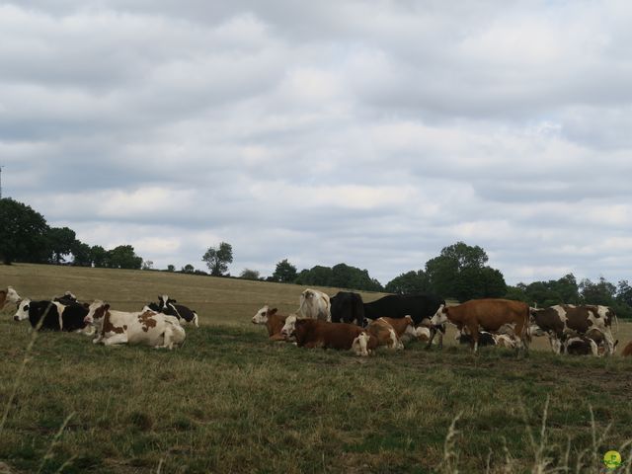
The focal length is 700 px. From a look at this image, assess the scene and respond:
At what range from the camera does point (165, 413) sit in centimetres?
891

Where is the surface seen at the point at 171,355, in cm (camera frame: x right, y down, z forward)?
(-317, 258, 1528)

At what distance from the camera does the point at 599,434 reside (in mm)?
8719

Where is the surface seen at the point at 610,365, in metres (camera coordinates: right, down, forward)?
(6.78, 2.96, 16.05)

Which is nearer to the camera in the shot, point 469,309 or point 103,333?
point 103,333

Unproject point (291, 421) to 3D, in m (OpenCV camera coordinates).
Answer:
(-0.31, 2.36, 8.96)

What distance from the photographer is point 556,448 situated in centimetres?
787

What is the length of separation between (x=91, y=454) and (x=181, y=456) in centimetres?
91

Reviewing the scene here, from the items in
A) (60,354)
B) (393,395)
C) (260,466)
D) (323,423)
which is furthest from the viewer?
(60,354)

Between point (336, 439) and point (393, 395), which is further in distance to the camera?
point (393, 395)

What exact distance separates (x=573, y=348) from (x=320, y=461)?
59.5 feet

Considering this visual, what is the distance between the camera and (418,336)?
2388 centimetres

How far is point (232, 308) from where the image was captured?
50312mm

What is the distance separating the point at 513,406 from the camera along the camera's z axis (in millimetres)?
10164

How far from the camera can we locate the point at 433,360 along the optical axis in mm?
16828

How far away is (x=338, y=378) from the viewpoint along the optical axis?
39.9 ft

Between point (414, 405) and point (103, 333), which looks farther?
point (103, 333)

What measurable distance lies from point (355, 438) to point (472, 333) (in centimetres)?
1229

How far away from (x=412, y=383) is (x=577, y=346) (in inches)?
507

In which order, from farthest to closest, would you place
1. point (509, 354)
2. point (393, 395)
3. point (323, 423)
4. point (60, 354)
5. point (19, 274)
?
point (19, 274) > point (509, 354) > point (60, 354) > point (393, 395) > point (323, 423)

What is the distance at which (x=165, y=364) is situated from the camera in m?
13.4

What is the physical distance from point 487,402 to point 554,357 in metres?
8.07

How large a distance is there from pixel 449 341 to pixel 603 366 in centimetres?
1464
